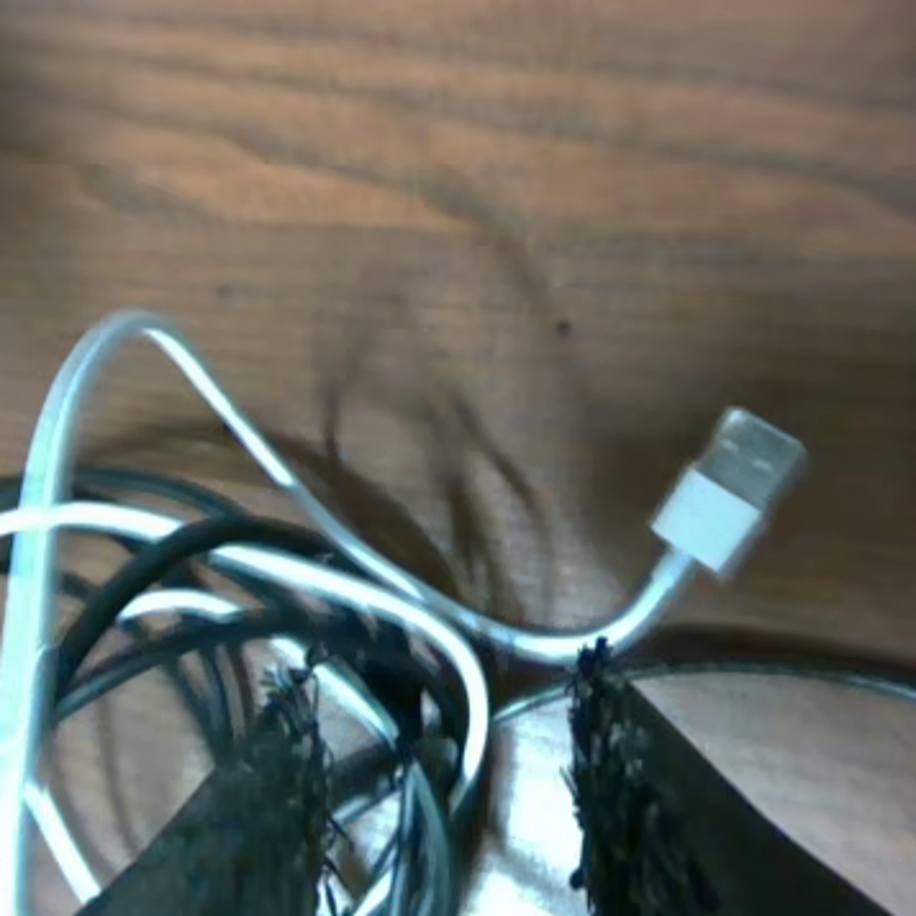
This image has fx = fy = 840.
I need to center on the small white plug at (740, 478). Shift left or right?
Right, I think.

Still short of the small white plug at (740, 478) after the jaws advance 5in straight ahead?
nope

